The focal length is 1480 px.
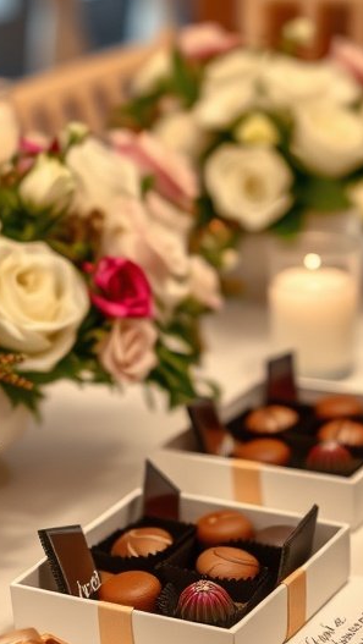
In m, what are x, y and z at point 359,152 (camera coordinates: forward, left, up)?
(1.68, -0.20, 0.19)

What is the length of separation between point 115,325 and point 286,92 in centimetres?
57

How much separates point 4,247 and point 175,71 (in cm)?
68

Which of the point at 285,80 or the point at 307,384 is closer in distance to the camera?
the point at 307,384

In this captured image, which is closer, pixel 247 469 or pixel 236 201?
pixel 247 469

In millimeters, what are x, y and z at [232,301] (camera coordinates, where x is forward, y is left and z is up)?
(1807, -63, 25)

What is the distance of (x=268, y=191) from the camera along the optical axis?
166 centimetres

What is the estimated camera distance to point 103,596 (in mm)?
1013

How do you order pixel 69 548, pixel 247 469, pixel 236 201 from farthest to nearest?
pixel 236 201, pixel 247 469, pixel 69 548

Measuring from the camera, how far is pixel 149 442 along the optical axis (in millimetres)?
1406

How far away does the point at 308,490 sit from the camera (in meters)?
1.19

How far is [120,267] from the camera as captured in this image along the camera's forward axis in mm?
1224

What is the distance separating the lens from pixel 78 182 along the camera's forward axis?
1.28 meters

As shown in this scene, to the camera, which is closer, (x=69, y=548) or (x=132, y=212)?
(x=69, y=548)

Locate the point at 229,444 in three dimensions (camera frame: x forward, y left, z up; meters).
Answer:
(1.28, -0.04, -0.11)

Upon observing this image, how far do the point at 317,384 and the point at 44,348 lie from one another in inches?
13.0

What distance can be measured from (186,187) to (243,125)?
0.19 meters

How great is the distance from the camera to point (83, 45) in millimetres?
5033

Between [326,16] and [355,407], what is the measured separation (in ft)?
8.59

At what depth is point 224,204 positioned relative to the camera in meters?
1.66

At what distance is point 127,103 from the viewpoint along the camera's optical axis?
1.86m

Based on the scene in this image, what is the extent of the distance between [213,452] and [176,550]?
0.21 metres

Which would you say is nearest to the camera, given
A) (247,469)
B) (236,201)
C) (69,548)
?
(69,548)
